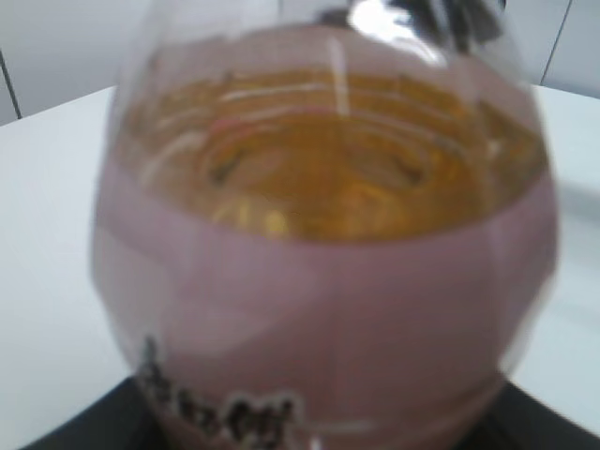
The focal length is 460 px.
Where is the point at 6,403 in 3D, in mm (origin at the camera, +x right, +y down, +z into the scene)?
(-123, 81, 194)

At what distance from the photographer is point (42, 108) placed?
0.474 meters

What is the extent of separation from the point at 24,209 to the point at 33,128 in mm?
117

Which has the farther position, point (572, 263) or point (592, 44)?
point (592, 44)

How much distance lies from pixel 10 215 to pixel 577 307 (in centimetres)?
34.2

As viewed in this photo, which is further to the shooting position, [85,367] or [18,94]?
[18,94]

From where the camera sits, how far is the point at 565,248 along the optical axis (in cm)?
30.1

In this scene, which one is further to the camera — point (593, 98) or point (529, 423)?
point (593, 98)

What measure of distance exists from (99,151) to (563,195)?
14.10 inches

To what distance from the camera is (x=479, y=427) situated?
7.4cm

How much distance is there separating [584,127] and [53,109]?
49.9 centimetres

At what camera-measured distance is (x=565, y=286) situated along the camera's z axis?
0.894 ft

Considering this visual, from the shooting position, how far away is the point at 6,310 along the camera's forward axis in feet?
0.764

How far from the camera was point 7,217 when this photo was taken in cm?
29.1

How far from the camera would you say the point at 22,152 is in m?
0.354

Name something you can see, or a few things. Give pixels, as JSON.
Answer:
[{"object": "bottle", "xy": [328, 244]}]

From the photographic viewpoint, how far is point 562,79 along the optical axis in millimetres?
540

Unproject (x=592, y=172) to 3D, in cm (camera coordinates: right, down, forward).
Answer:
(24.0, -3.0, 38.2)
